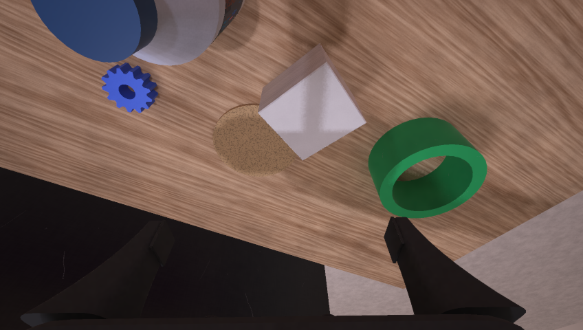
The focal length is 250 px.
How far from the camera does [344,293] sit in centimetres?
240.1

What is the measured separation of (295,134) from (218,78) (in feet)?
0.296

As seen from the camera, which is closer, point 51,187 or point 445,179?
point 445,179

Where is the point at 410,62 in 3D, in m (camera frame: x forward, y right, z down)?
(0.221, 0.105, -0.090)

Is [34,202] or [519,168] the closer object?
[519,168]

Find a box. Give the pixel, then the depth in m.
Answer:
[310,104], 0.191 m

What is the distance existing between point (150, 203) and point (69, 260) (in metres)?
0.297

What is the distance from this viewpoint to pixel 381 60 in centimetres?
22.0

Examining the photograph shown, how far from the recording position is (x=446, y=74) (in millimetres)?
229

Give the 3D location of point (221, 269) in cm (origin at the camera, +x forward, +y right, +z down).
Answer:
(60.8, -16.8, 25.1)

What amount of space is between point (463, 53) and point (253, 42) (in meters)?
0.180

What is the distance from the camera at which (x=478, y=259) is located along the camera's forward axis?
2.041m

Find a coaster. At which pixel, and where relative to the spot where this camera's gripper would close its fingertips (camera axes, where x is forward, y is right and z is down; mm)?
(250, 143), offset (142, -37, -55)

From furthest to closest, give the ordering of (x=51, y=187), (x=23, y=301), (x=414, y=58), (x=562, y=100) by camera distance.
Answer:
(x=51, y=187) → (x=23, y=301) → (x=562, y=100) → (x=414, y=58)

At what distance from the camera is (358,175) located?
30.6 centimetres

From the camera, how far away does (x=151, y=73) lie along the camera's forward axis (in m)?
0.225

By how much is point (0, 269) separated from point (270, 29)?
0.586 metres

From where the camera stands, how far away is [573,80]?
0.765ft

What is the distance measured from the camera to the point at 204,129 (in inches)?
10.33

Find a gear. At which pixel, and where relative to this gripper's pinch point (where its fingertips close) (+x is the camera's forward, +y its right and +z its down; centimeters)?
[124,92], offset (10.1, -14.4, -9.7)
